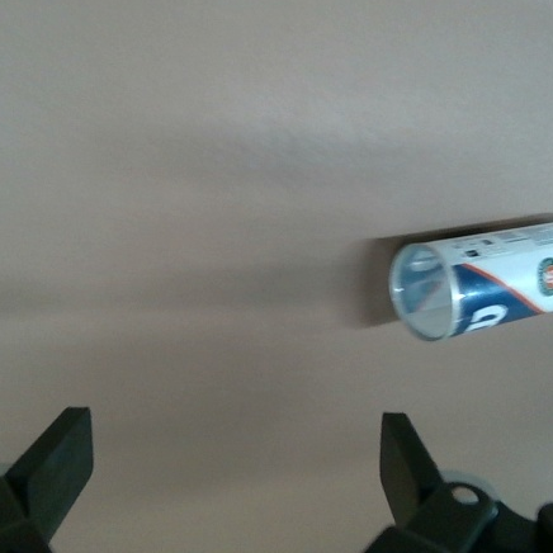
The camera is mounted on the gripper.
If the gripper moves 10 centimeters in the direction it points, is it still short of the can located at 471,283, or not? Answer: yes
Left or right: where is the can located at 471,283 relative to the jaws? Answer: right
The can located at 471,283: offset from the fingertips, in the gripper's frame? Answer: right: 15.6 centimeters, up: 2.4 centimeters, forward: 19.1 centimeters
